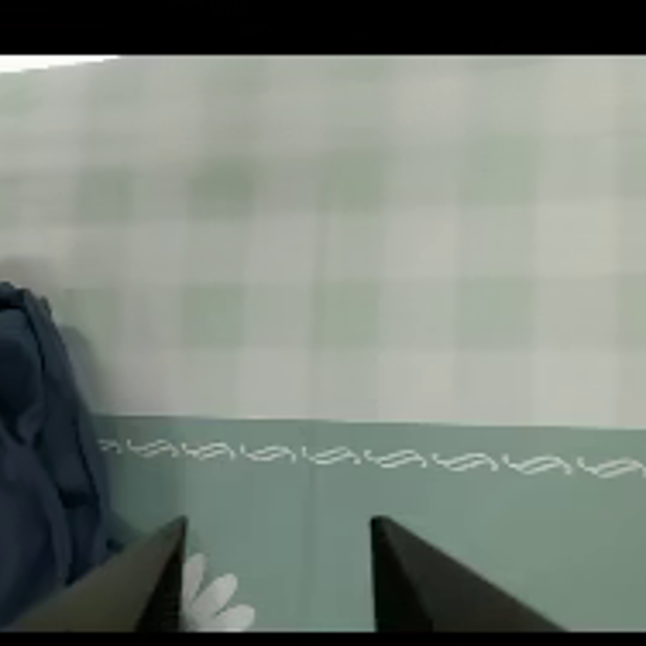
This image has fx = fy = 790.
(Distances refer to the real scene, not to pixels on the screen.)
How far would I have to move to get from the point at (352, 307) to the point at (262, 510) in a straight line? about 4.8 in
Measure the point at (166, 503) to the point at (613, 249), straight line. about 10.8 in
How far does the camera sit from the point at (262, 510)? about 16.6 in
Estimate depth: the point at (166, 503). about 17.1 in
